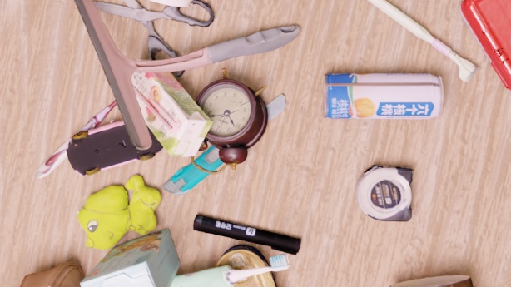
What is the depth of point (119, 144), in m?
0.91
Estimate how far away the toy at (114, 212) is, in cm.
92.9
